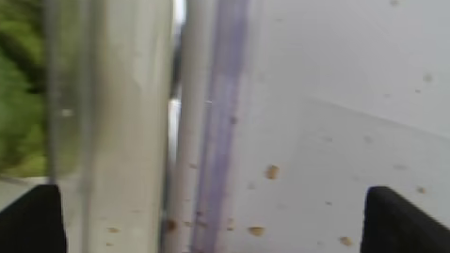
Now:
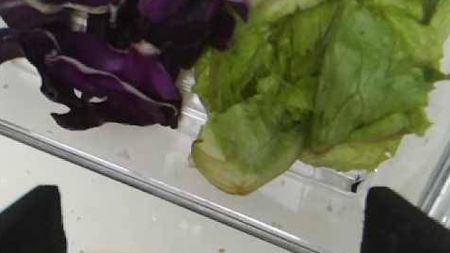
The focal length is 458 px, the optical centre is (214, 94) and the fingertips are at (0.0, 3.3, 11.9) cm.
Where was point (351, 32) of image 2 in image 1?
out of view
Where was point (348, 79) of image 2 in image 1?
out of view
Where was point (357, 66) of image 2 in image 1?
out of view
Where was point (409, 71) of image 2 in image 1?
[20, 87]
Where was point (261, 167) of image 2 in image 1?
out of view
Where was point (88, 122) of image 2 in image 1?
out of view
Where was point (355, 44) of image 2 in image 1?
out of view
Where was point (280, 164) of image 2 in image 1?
out of view
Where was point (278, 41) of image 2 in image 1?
out of view
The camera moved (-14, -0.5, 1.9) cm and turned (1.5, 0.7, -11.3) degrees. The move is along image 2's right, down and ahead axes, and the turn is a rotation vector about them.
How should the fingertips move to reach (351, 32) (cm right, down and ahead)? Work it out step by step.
In image 1: out of view, so can't triangulate
Estimated depth ≈ 16.0 cm
Right of the camera = (x - centre x) * depth / focal length = (351 - 214) * 16.0 / 458 = 4.8 cm
Down from the camera = (y - centre y) * depth / focal length = (32 - 94) * 16.0 / 458 = -2.2 cm
From the fingertips = (right, down, depth) - fingertips = (4.8, -2.2, 16.0) - (0.0, 3.3, 11.9) = (4.8, -5.5, 4.1) cm
Between the fingers? no
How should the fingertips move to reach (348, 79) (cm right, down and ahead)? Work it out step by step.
In image 1: out of view, so can't triangulate
Estimated depth ≈ 16.2 cm
Right of the camera = (x - centre x) * depth / focal length = (348 - 214) * 16.2 / 458 = 4.7 cm
Down from the camera = (y - centre y) * depth / focal length = (79 - 94) * 16.2 / 458 = -0.5 cm
From the fingertips = (right, down, depth) - fingertips = (4.7, -0.5, 16.2) - (0.0, 3.3, 11.9) = (4.7, -3.8, 4.3) cm
Between the fingers? no
